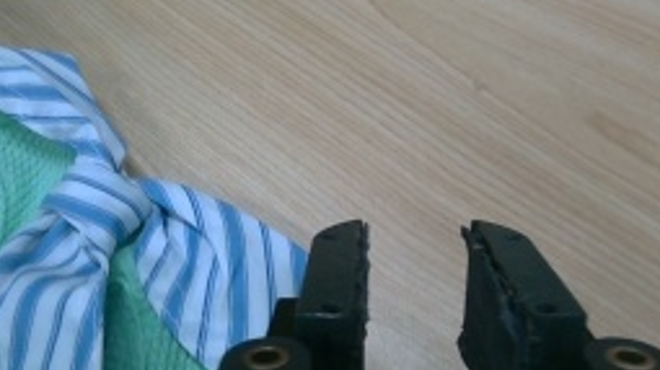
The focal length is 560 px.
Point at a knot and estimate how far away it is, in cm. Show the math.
Position in the image: (97, 200)
Endpoints: (65, 177), (135, 230)
Apparent size = √((135 - 65)² + (230 - 177)²) = 88 px
Actual size ≈ 2.3 cm
Distance from the camera = focal length · actual size / apparent size = 560 · 2.3 / 88 = 14.6 cm
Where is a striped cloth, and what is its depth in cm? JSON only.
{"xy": [9, 366], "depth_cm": 12.4}
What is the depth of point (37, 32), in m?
0.201
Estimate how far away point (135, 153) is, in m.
0.175
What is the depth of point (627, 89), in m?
0.176
